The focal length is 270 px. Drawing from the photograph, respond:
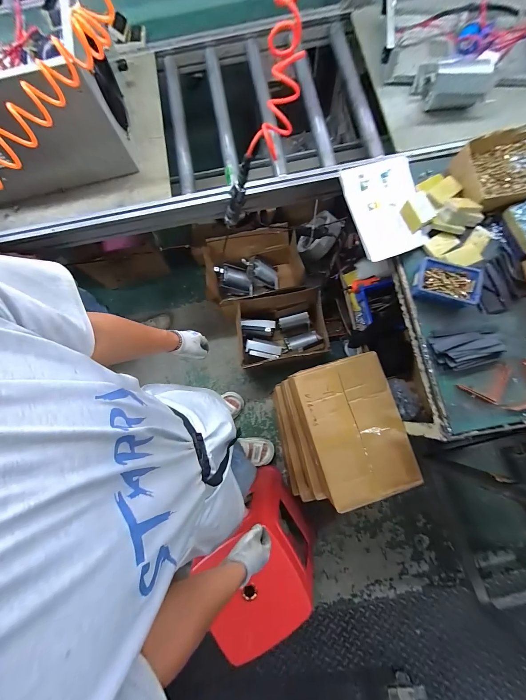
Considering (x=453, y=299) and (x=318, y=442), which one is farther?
(x=318, y=442)

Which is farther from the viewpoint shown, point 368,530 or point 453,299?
point 368,530

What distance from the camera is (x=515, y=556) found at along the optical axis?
1.226m

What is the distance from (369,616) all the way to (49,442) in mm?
1624

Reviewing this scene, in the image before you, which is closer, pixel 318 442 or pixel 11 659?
pixel 11 659

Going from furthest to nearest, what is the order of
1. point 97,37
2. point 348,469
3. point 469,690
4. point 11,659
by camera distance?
1. point 469,690
2. point 348,469
3. point 97,37
4. point 11,659

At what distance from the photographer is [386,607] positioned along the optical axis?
1.200 meters

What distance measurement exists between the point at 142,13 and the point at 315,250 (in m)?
1.090

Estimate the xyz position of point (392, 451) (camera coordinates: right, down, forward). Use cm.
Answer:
(39.1, 30.7, 80.8)

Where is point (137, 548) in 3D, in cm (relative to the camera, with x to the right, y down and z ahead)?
(-11.7, 18.5, 25.0)

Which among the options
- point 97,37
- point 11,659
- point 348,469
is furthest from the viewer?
point 348,469

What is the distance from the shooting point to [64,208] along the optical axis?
82.0 cm

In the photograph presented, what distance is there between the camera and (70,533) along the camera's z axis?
0.201 meters

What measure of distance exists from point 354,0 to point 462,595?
94.11 inches

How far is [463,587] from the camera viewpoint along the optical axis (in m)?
1.218

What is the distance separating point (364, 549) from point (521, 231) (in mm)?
1345

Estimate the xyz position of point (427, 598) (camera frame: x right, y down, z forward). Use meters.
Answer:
(0.734, 1.111, 1.198)

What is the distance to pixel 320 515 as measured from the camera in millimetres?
1351

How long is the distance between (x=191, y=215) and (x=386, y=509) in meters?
1.530

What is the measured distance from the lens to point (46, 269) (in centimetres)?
36.7

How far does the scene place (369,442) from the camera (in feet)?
2.694

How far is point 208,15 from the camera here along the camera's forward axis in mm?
968

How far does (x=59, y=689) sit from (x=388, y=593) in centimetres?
153.6
